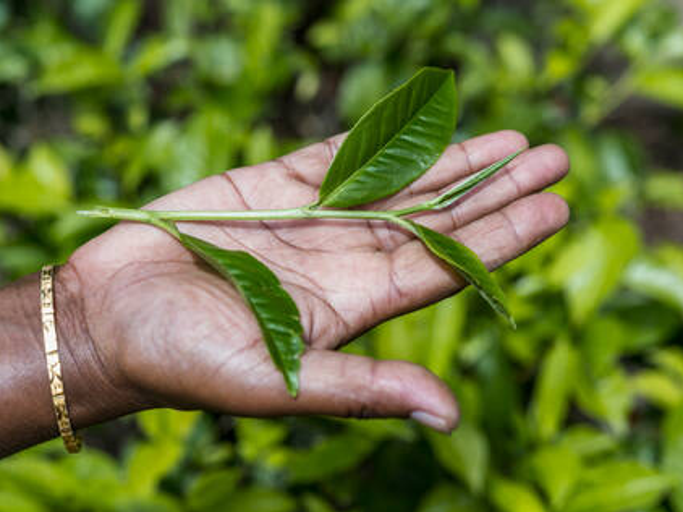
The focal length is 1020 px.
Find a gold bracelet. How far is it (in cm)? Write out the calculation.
Location: (55, 362)
Endpoints: (42, 268), (68, 451)
Apparent span = √((68 - 42)² + (451 - 268)²) = 185 px
Actual span ≈ 6.2 cm
Depth = focal length × actual span / apparent span = 1020 × 6.2 / 185 = 34.2 cm
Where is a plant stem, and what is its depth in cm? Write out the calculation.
Location: (233, 214)
Endpoints: (81, 214), (398, 211)
Apparent span = √((398 - 81)² + (214 - 211)²) = 317 px
Actual span ≈ 11.1 cm
Depth = focal length × actual span / apparent span = 1020 × 11.1 / 317 = 35.7 cm
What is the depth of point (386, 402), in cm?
29.8
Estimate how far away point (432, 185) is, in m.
0.38
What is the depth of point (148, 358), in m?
0.31
